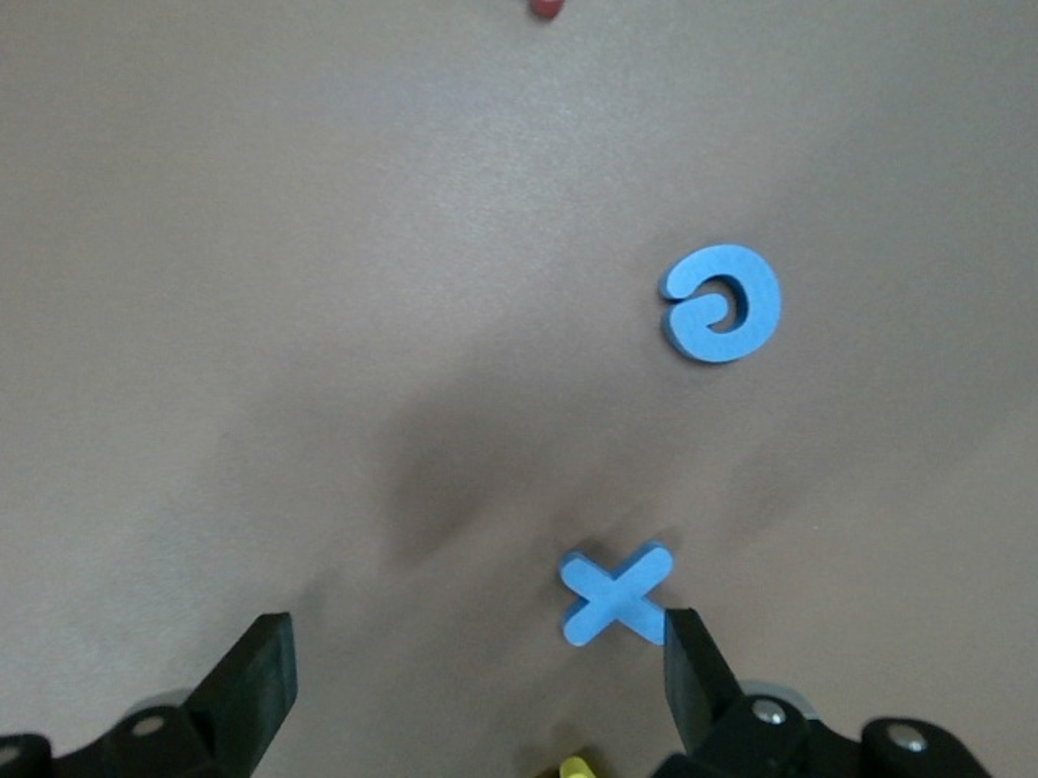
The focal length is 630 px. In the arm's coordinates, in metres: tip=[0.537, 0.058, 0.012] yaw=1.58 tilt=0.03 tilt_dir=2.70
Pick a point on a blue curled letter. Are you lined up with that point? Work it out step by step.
Blue curled letter: at (722, 305)
Spot straight below the gripper: (484, 591)
Error right in the image ≈ 0.066 m
Error up in the image ≈ 0.081 m
Image right, in the arm's axes = (cos(yaw), sin(yaw)) = (cos(1.58), sin(1.58)) = (-0.009, 1.000)
Image up, in the arm's axes = (-sin(yaw), cos(yaw)) = (-1.000, -0.009)
Move = error right * image right + error up * image up = 0.066 * (-0.009, 1.000) + 0.081 * (-1.000, -0.009) = (-0.082, 0.065) m
Goal = tip + move = (0.537, 0.058) + (-0.082, 0.065) = (0.455, 0.123) m
Distance to move = sqrt((-0.082)^2 + 0.065^2) = 0.105 m
Lined up (within 0.02 m)? 0.105 >= 0.02, so no
